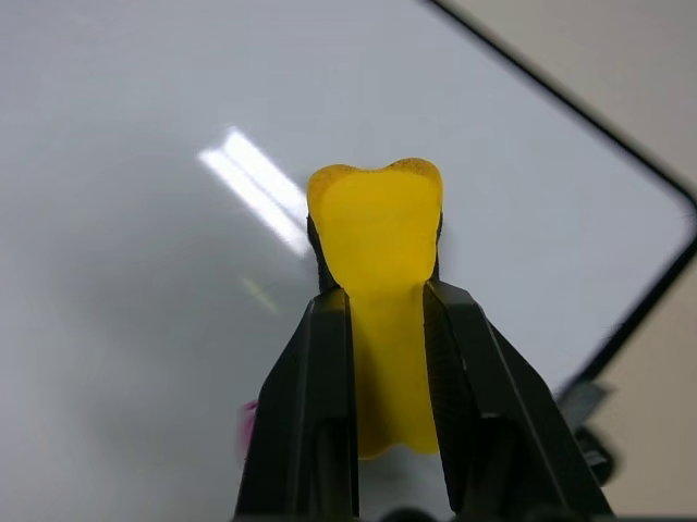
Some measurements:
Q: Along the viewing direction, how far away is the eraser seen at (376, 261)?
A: 10.3 cm
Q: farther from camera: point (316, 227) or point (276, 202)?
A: point (276, 202)
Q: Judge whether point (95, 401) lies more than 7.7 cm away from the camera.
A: yes
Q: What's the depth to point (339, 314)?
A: 8.2 cm
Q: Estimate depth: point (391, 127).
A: 13.2 cm
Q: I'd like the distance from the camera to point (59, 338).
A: 12.3 cm
